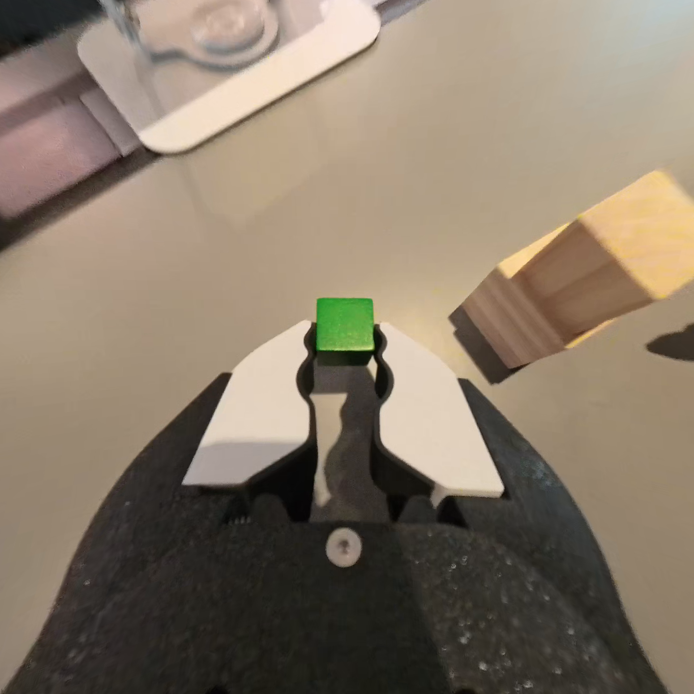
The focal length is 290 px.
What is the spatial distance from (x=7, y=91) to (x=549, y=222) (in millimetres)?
445

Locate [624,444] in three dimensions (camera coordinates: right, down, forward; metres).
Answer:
(0.161, 0.056, 0.169)

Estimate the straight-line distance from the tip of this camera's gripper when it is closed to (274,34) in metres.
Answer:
0.28

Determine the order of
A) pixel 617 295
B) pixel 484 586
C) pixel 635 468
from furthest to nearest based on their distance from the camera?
pixel 635 468, pixel 617 295, pixel 484 586

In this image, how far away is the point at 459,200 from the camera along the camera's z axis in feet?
0.69

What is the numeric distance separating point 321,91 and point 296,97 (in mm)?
21

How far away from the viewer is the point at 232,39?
0.777ft

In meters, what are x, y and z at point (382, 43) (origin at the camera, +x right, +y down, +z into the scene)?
(0.031, -0.262, 0.252)

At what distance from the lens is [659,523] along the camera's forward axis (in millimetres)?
158

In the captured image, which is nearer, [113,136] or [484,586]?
[484,586]

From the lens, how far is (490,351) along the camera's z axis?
184 mm

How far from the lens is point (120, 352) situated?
18.6 cm

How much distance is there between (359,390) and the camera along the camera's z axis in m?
0.18

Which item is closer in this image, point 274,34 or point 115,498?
point 115,498

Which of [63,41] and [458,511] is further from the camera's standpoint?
[63,41]

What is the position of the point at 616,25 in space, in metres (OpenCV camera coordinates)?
(0.235, -0.280, 0.254)

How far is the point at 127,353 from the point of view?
186mm

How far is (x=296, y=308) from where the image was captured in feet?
0.63

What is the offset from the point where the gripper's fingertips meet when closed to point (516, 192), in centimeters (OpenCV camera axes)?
(12.5, -10.3, 6.9)

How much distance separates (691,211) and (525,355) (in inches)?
3.20

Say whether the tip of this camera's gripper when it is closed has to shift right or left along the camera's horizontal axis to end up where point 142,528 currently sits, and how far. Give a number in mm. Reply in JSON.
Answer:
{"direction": "left", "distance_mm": 38}

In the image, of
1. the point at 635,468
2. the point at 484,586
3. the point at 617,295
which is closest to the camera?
the point at 484,586

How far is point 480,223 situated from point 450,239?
0.084 feet

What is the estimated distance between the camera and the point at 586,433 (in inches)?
6.72

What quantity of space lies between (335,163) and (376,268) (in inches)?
3.67

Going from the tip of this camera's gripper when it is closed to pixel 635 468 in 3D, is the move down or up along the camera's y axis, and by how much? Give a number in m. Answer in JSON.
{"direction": "down", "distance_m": 0.079}

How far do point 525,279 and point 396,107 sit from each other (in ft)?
0.63
